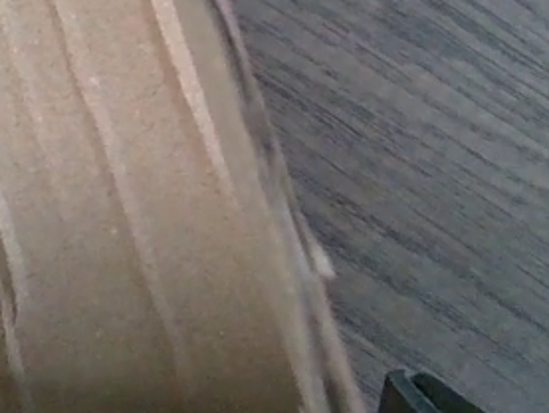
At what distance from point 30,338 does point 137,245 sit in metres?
0.017

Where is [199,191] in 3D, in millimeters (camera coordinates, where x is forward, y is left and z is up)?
(90, 9, 2)

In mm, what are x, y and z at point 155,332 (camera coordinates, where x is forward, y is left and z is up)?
(89, 14, -14)

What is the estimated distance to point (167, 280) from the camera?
89 mm

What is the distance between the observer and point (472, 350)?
0.637 feet

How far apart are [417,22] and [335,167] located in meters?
0.042

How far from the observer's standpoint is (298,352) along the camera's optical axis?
0.089 m

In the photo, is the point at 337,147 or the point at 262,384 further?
the point at 337,147

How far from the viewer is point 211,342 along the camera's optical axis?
0.089 metres

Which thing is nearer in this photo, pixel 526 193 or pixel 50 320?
pixel 50 320

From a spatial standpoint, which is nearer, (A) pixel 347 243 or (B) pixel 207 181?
(B) pixel 207 181

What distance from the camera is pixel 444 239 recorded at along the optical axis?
0.195 metres

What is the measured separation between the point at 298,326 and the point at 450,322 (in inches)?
4.39

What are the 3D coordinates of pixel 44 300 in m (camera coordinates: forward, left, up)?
(0.089, 0.027, -0.011)

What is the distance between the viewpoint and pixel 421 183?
0.641 ft

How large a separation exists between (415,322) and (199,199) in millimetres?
114

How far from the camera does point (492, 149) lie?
0.653ft

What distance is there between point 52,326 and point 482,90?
0.464 ft

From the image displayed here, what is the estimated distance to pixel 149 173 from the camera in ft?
0.295

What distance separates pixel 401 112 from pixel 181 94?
114mm

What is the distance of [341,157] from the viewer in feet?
0.632
